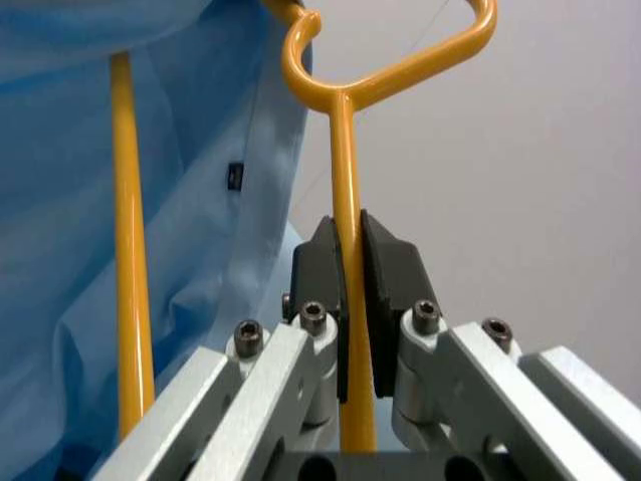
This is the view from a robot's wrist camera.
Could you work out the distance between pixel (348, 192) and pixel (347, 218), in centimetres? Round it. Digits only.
1

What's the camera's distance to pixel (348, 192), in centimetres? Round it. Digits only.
13

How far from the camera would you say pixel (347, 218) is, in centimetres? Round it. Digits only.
13

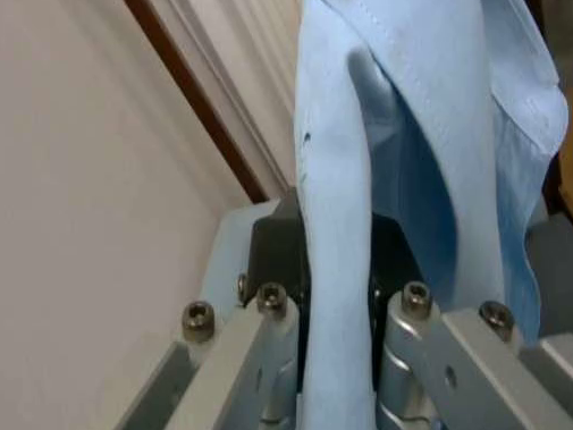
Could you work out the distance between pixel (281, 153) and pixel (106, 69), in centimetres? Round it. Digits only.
71

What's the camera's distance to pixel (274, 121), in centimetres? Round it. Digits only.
134

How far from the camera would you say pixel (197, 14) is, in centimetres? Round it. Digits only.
111

